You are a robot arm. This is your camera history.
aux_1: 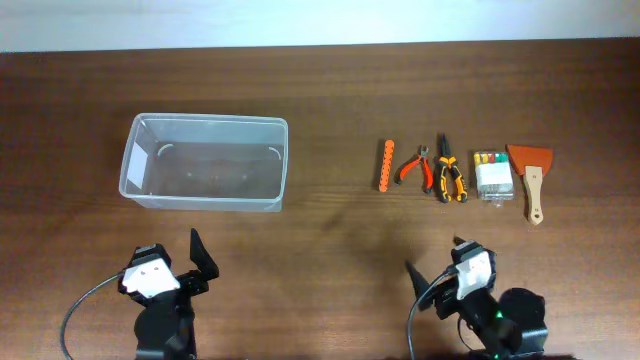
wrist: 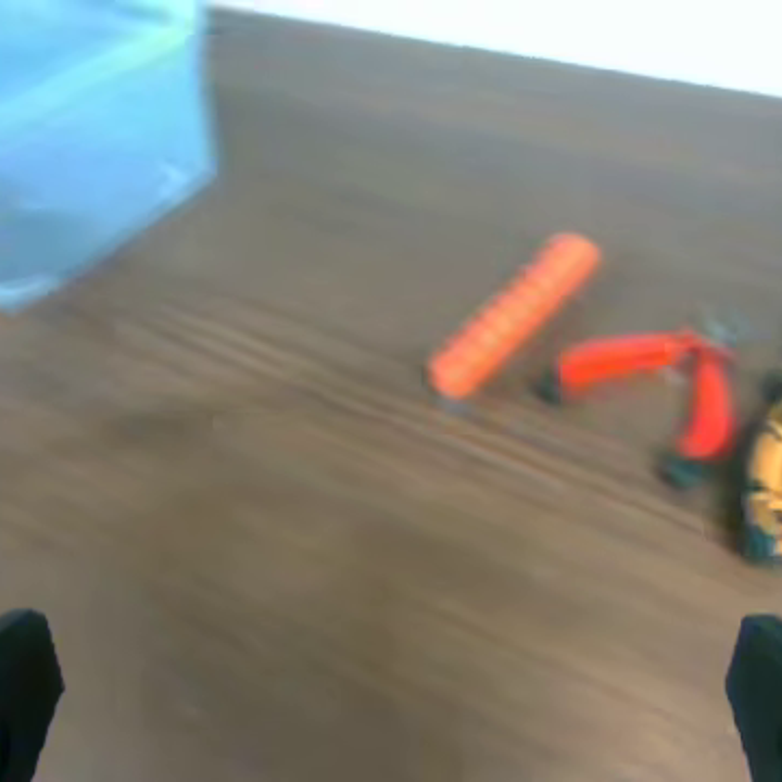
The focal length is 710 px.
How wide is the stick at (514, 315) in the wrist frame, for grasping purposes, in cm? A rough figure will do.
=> 3 cm
